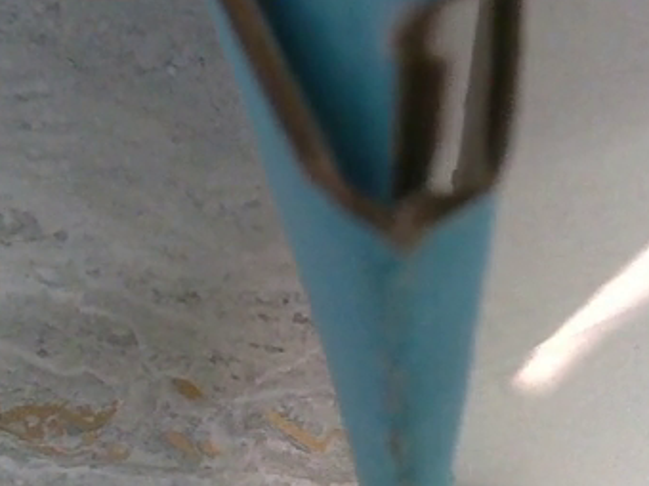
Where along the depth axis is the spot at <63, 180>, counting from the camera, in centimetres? 9.8 cm.
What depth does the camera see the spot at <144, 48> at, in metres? 0.095 m.
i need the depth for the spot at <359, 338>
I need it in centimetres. 10.5 cm.
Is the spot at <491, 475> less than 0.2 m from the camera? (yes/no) Yes.
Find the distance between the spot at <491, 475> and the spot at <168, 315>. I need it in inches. 2.5 in.
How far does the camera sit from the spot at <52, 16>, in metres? 0.092 m.
